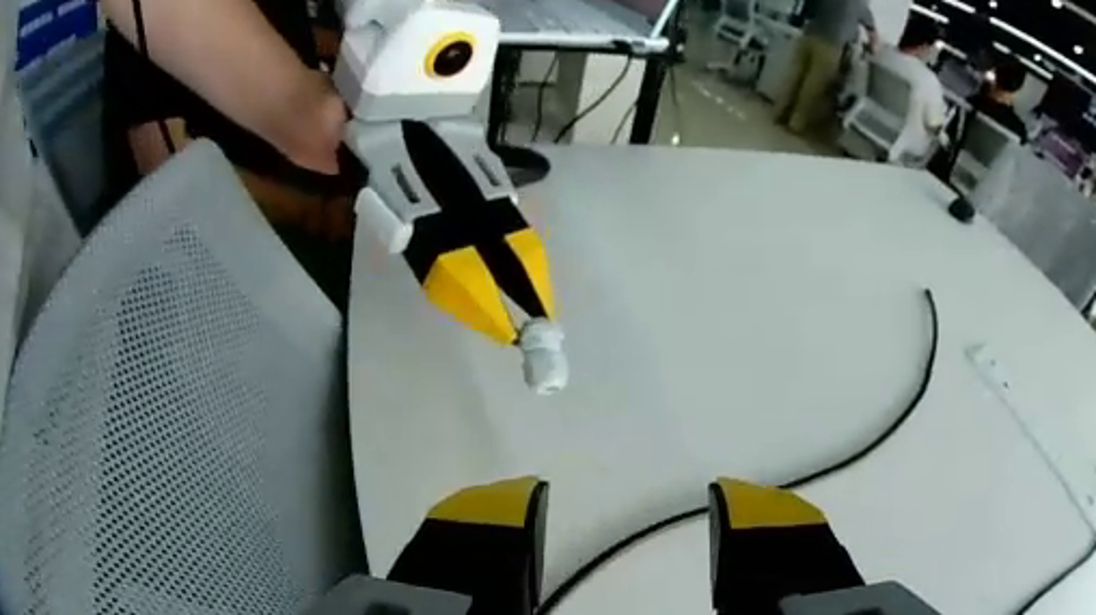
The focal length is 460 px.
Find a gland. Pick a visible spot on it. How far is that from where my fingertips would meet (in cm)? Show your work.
Where the fingertips would meet: pixel (624, 468), depth ≈ 12.5 cm
Gland: pixel (540, 359), depth ≈ 19.6 cm
Ahead = object depth - fingertip depth = 19.6 - 12.5 = 7.1 cm
Right of the fingertips ≈ -3.5 cm
Down from the fingertips ≈ -1.8 cm
Straight-line distance = √(ahead² + right² + down²) = √(7.1² + (-3.5)² + (-1.8)²) = 8.1 cm
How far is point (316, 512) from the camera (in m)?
0.187
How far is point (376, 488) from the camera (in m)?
0.202
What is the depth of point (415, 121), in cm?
22.1
